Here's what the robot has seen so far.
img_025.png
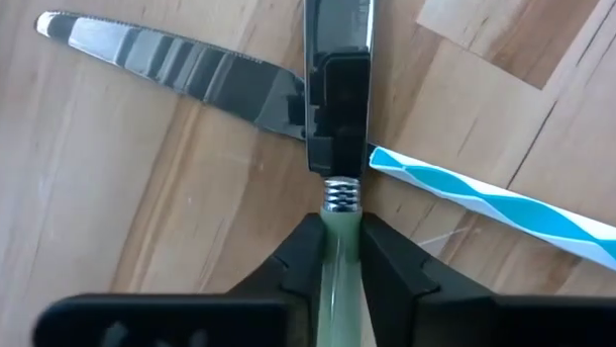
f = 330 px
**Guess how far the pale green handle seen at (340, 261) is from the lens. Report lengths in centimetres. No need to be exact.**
Around 10 centimeters

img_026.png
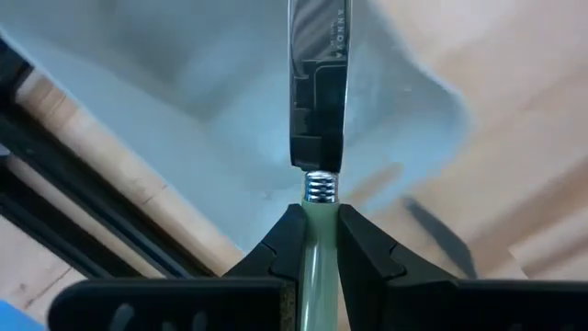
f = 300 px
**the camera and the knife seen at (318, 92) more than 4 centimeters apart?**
Yes

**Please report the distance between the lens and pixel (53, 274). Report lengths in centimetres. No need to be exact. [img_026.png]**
Around 27 centimeters

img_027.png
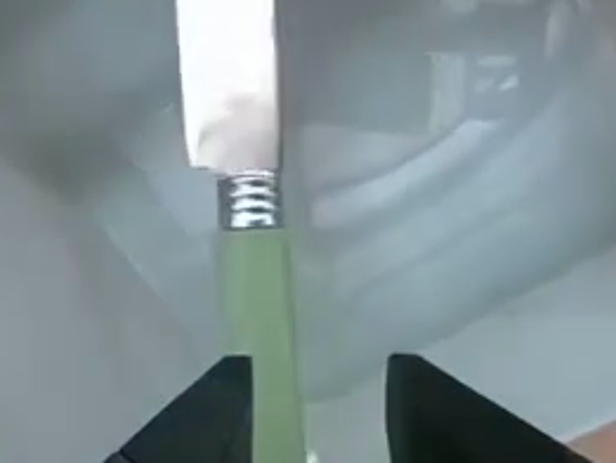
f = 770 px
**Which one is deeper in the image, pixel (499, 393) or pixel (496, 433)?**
Pixel (499, 393)

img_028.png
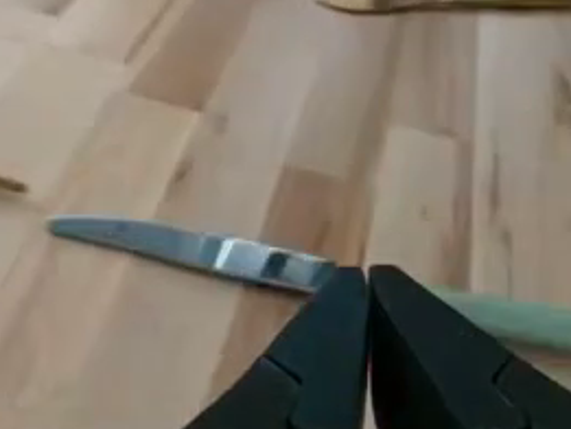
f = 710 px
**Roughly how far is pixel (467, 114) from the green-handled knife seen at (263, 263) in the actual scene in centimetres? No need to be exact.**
Around 15 centimeters

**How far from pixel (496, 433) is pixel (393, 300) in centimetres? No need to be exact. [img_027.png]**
Around 12 centimeters

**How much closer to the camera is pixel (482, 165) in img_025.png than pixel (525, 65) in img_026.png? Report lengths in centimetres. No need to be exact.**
10 centimeters

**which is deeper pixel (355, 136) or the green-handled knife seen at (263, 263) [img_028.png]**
Pixel (355, 136)

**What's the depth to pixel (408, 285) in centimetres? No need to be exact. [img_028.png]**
Around 10 centimeters

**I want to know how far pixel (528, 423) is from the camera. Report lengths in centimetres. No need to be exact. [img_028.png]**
Around 6 centimeters

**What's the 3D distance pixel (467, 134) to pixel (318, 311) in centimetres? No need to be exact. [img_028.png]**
Around 29 centimeters

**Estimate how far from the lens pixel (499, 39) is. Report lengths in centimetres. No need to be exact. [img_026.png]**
Around 20 centimeters

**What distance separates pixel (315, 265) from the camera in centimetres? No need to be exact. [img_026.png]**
Around 10 centimeters

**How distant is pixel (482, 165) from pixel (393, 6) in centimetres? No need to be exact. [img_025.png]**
Around 5 centimeters

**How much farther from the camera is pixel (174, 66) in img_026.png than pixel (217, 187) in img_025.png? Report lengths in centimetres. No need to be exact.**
9 centimeters

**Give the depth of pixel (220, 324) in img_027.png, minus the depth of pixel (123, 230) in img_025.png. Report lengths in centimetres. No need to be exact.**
9 centimeters

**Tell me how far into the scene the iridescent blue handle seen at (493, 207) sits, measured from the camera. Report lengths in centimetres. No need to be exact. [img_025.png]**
Around 10 centimeters

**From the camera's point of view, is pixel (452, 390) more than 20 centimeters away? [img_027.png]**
No

